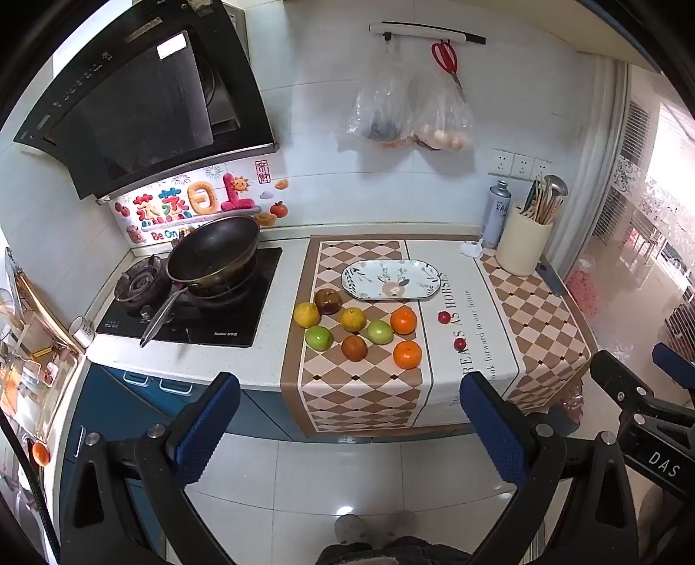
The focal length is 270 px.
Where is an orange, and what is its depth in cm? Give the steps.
Position in the image: (406, 353)
Edge pixels: (407, 341), (407, 369)
Apparent size = 369 - 341 = 28 px
Actual size ≈ 6.2 cm
Distance from the camera = focal length * actual size / apparent size = 270 * 6.2 / 28 = 59.8 cm
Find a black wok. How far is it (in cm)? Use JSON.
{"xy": [216, 252], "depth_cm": 79.6}
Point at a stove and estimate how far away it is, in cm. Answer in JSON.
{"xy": [225, 318], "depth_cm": 69.1}
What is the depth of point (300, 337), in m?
0.65
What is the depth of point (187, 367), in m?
0.59
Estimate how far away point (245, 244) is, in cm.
76.7
